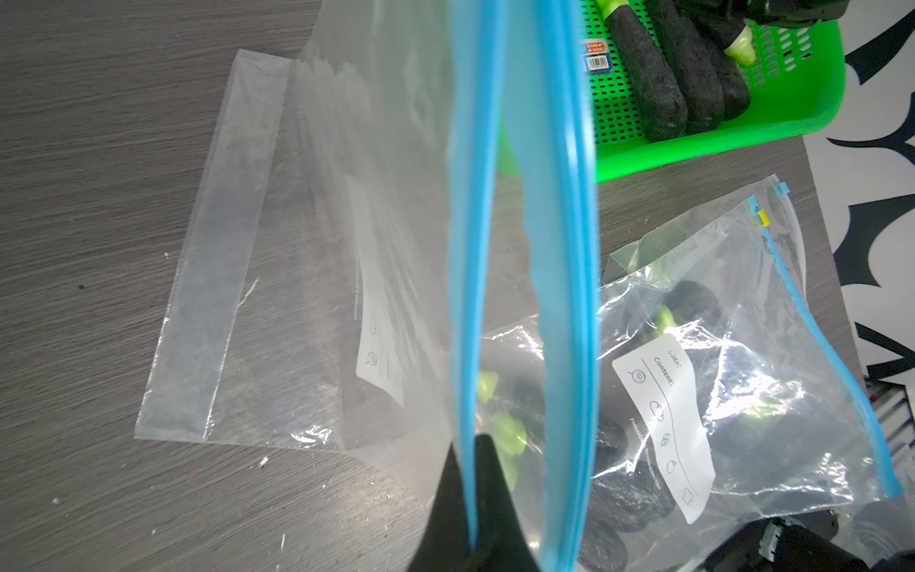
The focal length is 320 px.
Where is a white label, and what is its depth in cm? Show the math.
Position in the image: (655, 372)
Edge pixels: (643, 345), (709, 493)
Span in pixels = √((709 - 643)² + (493 - 345)²) = 162 px
True span ≈ 12.7 cm
Depth = focal length · true span / span in pixels = 320 · 12.7 / 162 = 25.1 cm
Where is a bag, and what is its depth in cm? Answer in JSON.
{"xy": [738, 427], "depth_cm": 26.6}
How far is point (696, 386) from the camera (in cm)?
24.6
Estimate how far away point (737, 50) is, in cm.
32.7
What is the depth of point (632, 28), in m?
0.313
